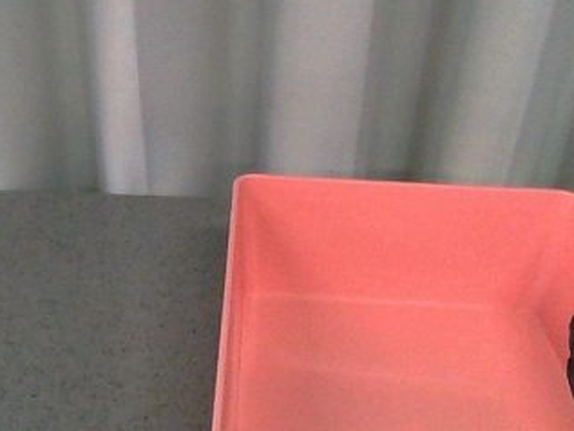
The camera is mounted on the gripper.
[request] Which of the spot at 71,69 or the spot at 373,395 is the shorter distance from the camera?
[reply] spot at 373,395
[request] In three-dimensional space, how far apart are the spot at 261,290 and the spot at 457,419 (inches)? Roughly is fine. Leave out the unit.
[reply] 7
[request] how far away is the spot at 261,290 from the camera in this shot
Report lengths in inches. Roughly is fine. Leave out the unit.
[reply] 22
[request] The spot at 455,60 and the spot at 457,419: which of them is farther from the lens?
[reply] spot at 455,60
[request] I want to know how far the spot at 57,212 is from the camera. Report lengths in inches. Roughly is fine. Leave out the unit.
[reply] 26
